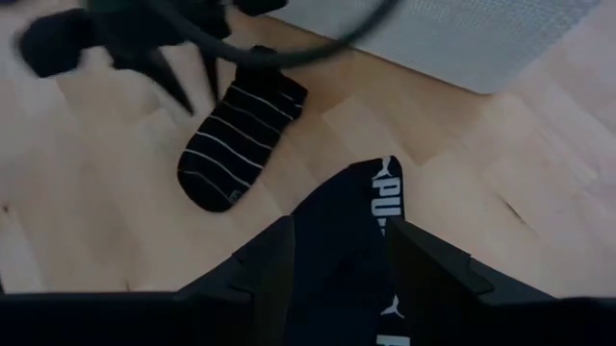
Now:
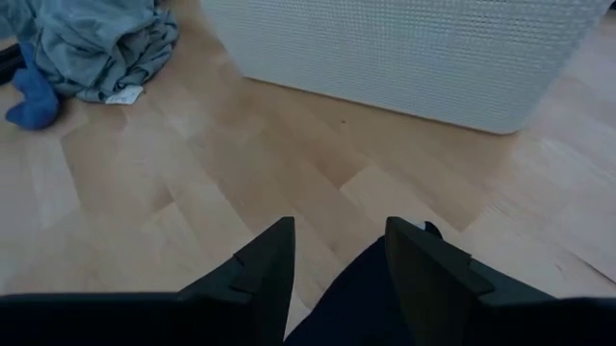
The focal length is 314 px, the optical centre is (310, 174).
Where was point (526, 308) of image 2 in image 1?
on the gripper
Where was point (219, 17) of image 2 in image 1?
out of view
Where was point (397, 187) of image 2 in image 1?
[374, 122]
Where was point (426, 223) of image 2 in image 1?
[392, 157]
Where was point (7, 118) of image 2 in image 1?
out of view
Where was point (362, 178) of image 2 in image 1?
[344, 108]
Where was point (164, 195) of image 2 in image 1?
[152, 101]
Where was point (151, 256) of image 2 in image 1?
[143, 156]
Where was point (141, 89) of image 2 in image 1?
out of view
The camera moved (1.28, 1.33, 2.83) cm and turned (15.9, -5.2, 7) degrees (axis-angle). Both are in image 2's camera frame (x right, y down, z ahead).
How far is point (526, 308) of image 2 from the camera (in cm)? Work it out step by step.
In image 1: it moves with the camera, so can't triangulate
Depth by eye ≈ 4.5 cm
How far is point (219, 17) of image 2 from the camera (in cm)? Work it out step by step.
In image 1: out of view, so can't triangulate
Depth by eye ≈ 32.3 cm
